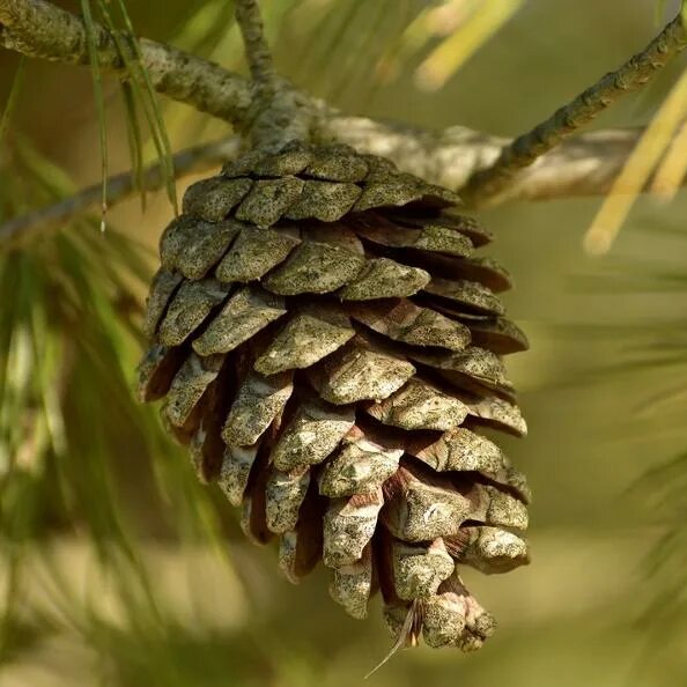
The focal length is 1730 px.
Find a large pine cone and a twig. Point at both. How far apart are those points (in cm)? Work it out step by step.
Large pine cone: pixel (344, 379), depth ≈ 27.8 cm
Twig: pixel (578, 111), depth ≈ 29.2 cm
Offset in the image plane ≈ 5.9 cm
Depth offset = 29.2 - 27.8 = 1.4 cm
Total distance = sqrt(offset in the image plane^2 + depth offset^2) = sqrt(5.9^2 + 1.4^2) = 6.1 cm
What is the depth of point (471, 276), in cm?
30.3
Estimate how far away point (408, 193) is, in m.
0.291
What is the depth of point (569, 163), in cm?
36.5
